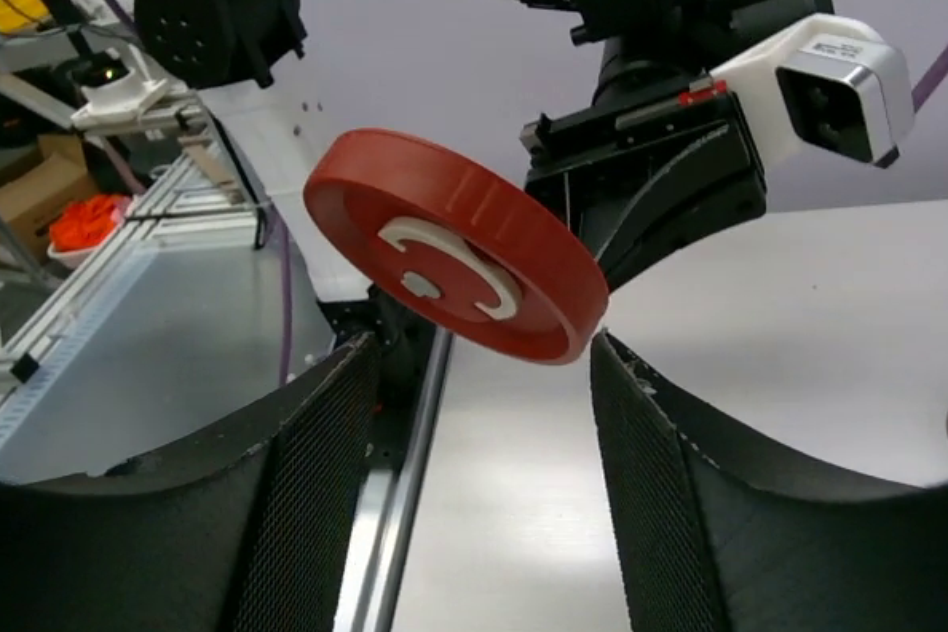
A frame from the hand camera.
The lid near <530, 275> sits 4 cm from the gripper's fingertips.
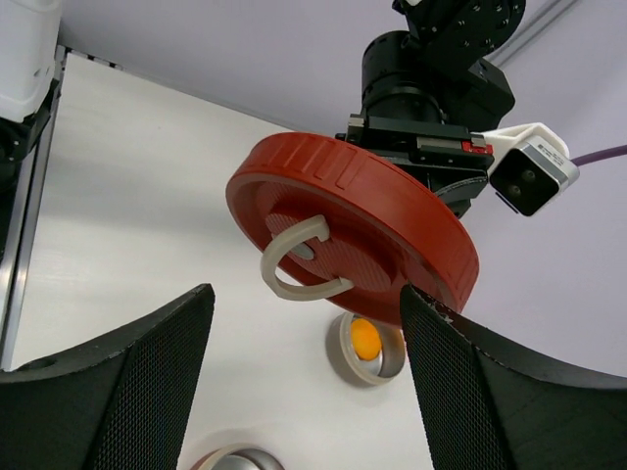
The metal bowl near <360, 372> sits 41 cm from the gripper's fingertips.
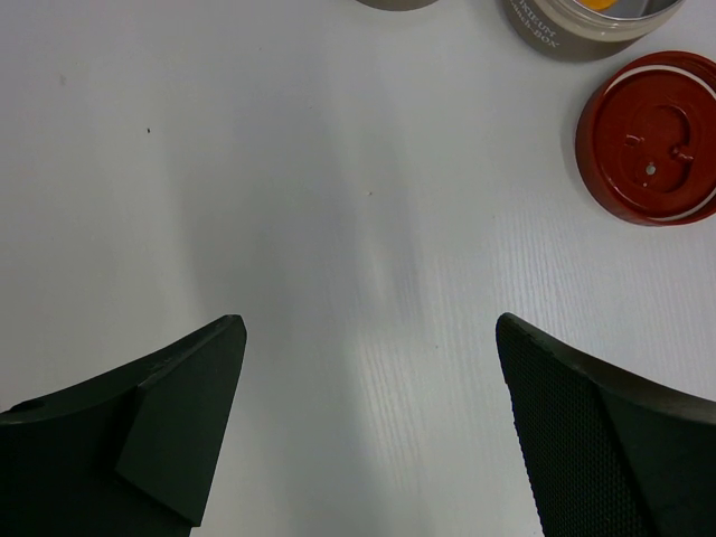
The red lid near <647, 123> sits 27 cm from the gripper's fingertips.
